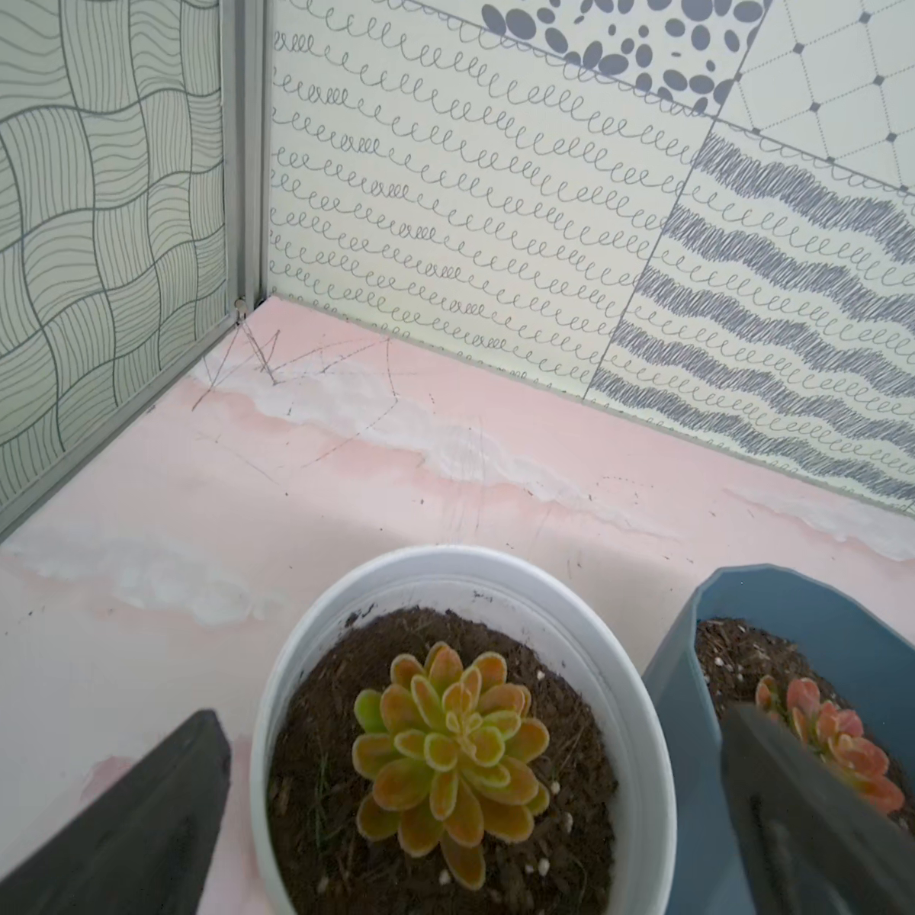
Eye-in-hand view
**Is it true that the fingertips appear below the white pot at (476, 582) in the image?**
yes

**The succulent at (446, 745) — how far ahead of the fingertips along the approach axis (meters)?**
0.038 meters

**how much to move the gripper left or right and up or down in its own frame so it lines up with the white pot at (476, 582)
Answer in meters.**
right by 0.001 meters; down by 0.060 meters

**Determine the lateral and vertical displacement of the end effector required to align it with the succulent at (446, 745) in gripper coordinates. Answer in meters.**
left by 0.009 meters; down by 0.057 meters

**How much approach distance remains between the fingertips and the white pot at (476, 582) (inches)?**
4.3 inches

